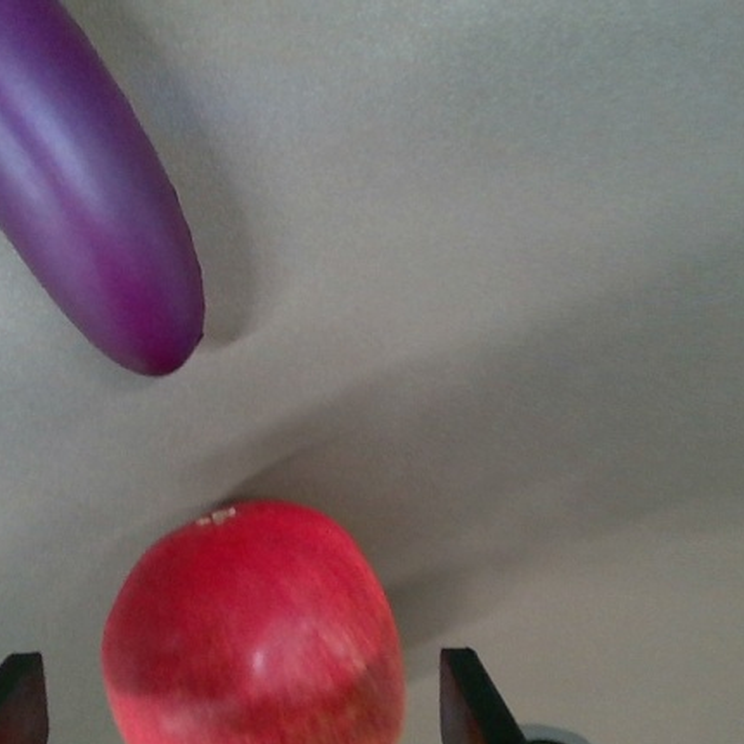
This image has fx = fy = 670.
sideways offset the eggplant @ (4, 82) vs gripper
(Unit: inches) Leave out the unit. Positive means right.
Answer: -1.7
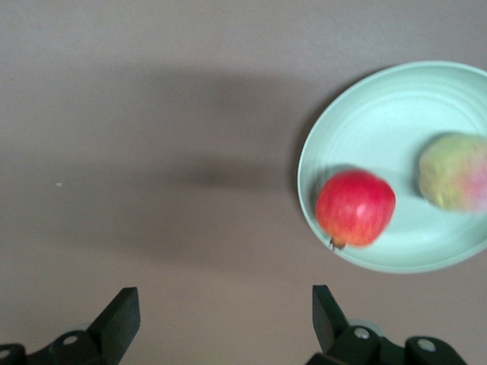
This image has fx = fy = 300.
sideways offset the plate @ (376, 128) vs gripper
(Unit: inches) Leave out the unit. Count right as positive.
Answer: 5.9
